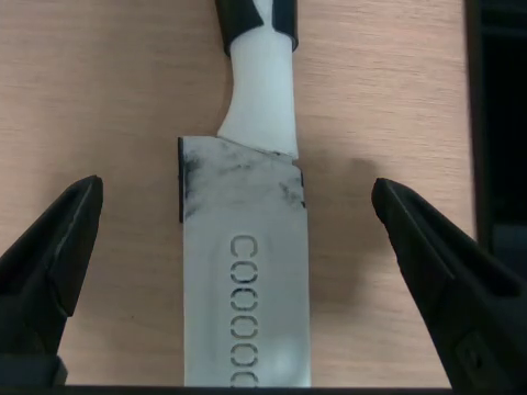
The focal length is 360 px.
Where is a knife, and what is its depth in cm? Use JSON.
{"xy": [240, 177], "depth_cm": 12.1}
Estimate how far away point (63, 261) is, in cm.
8.8
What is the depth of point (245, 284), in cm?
11.6
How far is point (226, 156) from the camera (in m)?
0.123
